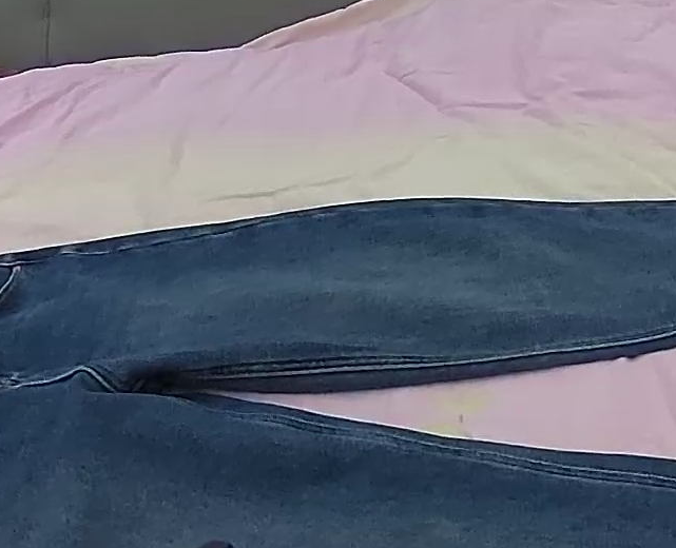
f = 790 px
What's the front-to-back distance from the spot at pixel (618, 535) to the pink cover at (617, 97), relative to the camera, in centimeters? Roughly 45.3 cm
